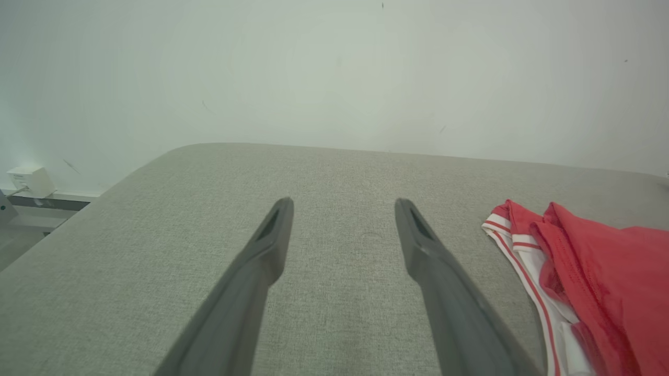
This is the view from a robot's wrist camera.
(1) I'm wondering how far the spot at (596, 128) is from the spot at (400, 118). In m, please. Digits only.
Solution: 0.504
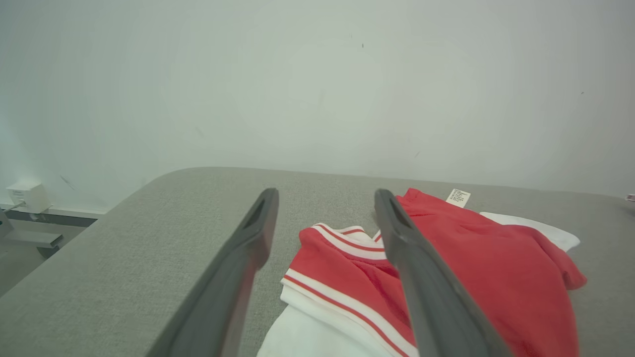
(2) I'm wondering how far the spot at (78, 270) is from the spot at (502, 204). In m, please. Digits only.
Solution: 0.609
